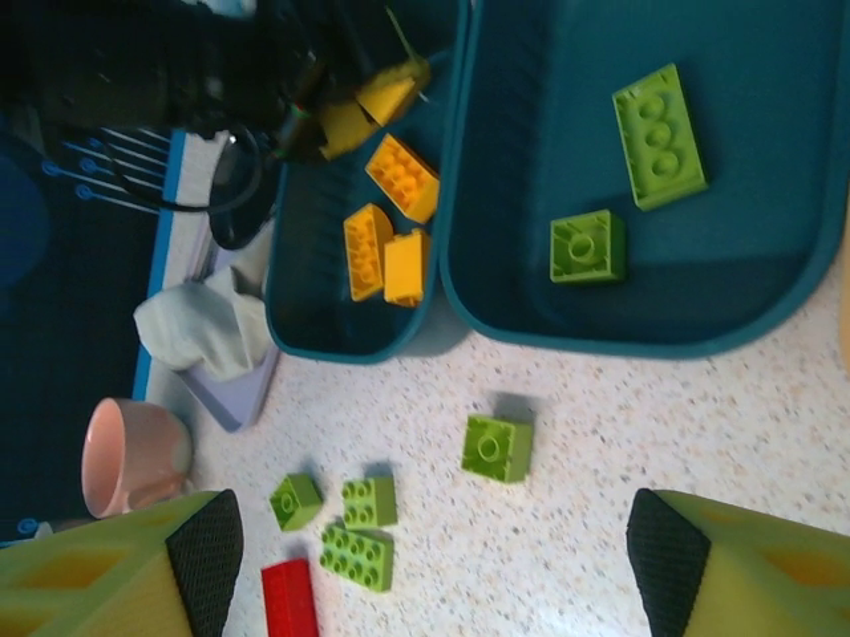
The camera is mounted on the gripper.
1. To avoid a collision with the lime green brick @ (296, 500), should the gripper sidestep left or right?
Right
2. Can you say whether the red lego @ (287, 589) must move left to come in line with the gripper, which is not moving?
No
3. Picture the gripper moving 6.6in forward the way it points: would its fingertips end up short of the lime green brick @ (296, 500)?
Yes
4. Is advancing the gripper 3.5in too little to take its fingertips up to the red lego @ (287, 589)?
Yes
